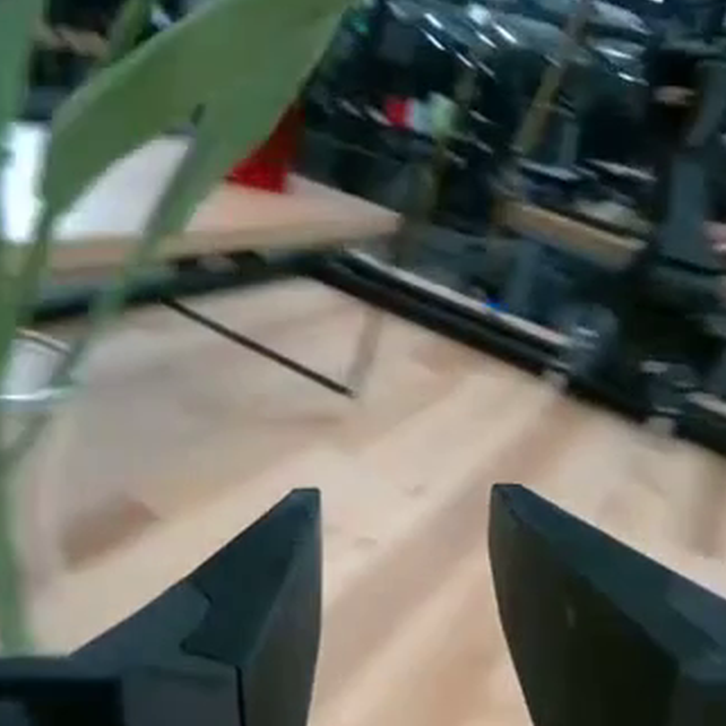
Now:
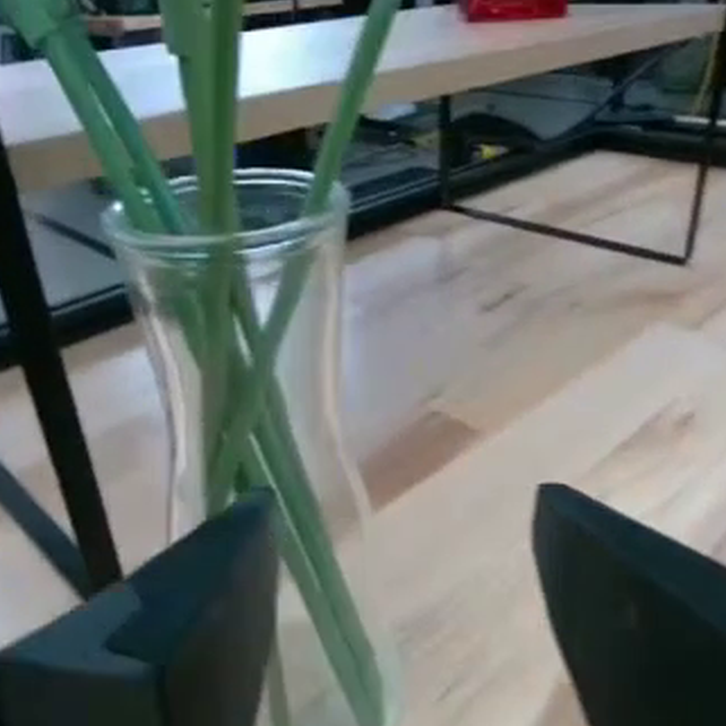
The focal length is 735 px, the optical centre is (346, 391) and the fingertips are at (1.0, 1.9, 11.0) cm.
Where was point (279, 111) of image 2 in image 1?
[60, 259]
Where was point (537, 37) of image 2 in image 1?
[259, 218]
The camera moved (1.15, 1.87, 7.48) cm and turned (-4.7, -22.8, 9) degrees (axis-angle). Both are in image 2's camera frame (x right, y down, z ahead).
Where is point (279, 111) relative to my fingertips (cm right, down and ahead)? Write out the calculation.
In image 1: (60, 259)
Lens distortion: small
Without the rotation = (60, 259) rotated by (4.7, 22.8, -9) degrees = (342, 229)
Shift in y = 229 - 111 = 118 px
Pixels from centre = 229 - 391 = -162 px
Depth = (focal length · move down - pixels from centre · move ahead) / shift = (735 · 1.87 - (-162) · 7.48) / 118 = (1374.45 - (-1211.76)) / 118 = 2586.21 / 118 = 21.9 cm
Right of the camera = (x - centre x) · depth / focal length = (279 - 346) · 21.9 / 735 = -2.0 cm
Down from the camera = (y - centre y) · depth / focal length = (111 - 391) · 21.9 / 735 = -8.3 cm
Offset = (right, down, depth) - fingertips = (-2.0, -8.3, 21.9) - (1.0, 1.9, 11.0) = (-3.0, -10.2, 10.9) cm
Would closing now pinch that exact spot? no
